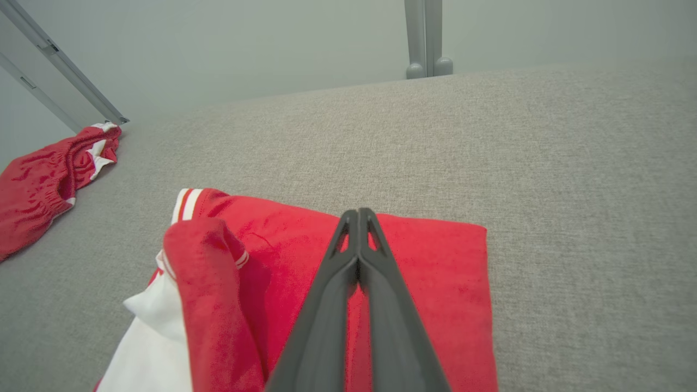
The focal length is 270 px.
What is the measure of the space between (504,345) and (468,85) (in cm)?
24.2

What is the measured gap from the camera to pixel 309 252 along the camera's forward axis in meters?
0.17

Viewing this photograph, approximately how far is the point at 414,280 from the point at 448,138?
133mm

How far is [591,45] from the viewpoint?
47.6 centimetres

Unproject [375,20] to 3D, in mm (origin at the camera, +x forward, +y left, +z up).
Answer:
(529, -58, 350)

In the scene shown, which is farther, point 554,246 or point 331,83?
point 331,83

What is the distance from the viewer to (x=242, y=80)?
674 millimetres

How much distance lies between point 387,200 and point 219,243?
0.11m

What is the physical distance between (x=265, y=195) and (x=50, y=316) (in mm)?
209

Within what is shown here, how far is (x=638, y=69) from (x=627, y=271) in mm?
227

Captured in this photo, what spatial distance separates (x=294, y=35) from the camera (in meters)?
0.57

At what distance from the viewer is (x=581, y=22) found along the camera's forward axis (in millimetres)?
453

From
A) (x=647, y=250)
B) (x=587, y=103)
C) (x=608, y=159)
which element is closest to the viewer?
(x=647, y=250)

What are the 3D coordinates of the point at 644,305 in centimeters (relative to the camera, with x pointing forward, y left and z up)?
(12.2, -14.6, -5.4)

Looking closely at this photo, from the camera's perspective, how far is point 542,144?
19.9 centimetres

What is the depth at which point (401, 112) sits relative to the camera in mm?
267

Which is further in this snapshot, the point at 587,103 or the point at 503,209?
the point at 587,103

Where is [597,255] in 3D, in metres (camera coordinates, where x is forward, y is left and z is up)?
(0.141, -0.137, -0.033)

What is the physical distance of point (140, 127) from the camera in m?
0.42

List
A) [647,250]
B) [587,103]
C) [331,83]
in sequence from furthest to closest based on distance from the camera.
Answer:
[331,83] > [587,103] > [647,250]

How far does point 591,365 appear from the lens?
0.375 feet

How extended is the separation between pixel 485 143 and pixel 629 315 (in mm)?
137

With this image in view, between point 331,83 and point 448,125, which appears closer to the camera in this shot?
point 448,125
